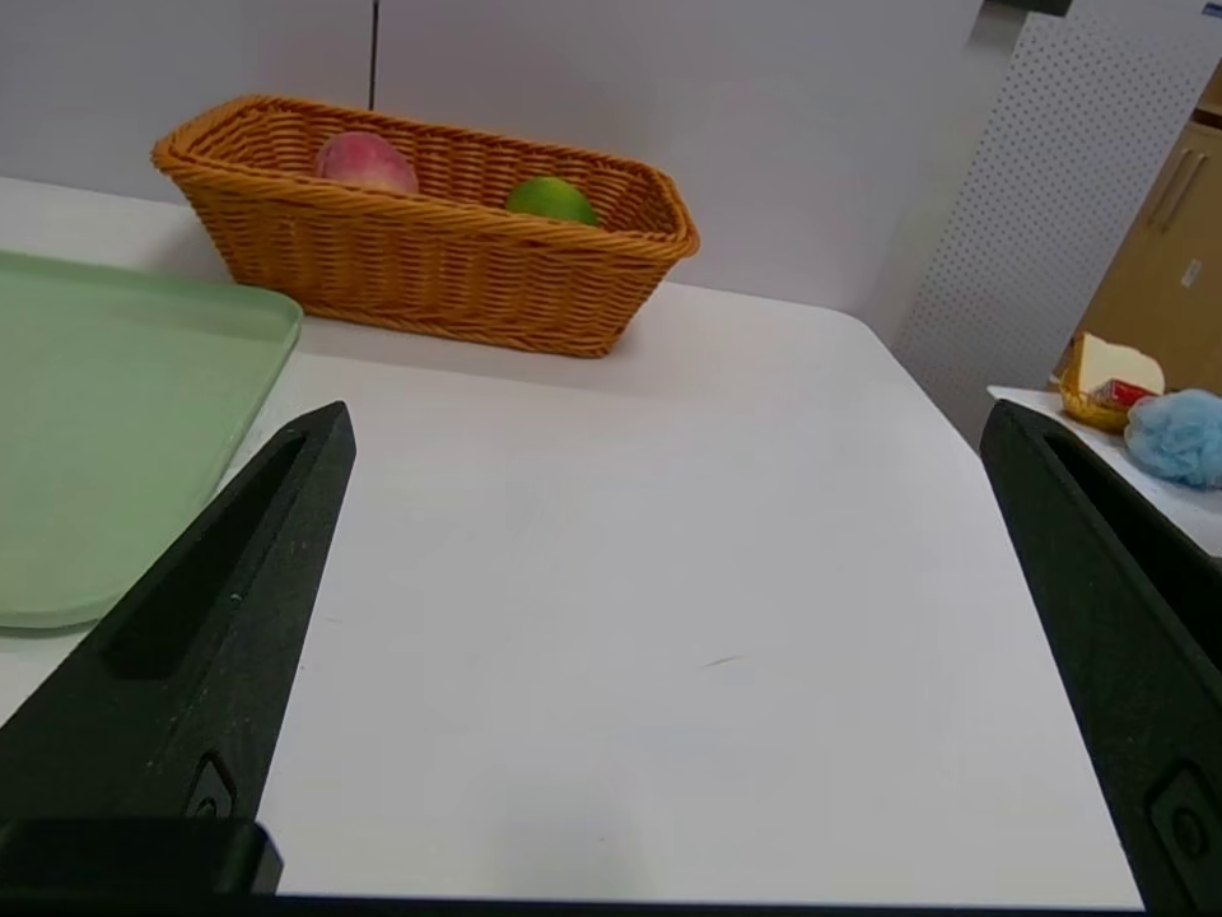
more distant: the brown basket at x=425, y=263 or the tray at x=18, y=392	brown basket
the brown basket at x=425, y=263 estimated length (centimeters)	25.8
